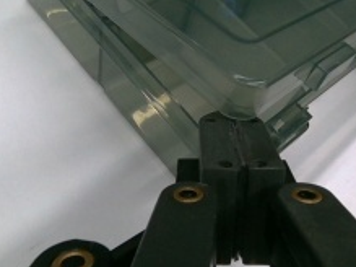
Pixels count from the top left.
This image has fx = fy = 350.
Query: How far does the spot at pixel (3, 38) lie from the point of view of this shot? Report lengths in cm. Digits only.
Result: 16.2
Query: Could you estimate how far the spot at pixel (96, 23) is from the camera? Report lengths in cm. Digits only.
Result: 11.7
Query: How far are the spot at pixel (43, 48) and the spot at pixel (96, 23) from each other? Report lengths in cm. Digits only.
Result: 5.9
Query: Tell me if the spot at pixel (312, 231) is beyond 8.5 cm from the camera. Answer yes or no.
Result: no
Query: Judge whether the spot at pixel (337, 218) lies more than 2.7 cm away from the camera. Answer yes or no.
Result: yes
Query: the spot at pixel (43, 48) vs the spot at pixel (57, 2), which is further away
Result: spot at pixel (43, 48)
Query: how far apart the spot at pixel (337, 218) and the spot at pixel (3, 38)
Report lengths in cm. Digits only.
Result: 15.7
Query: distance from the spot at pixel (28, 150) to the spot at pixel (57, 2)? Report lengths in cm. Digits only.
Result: 5.9
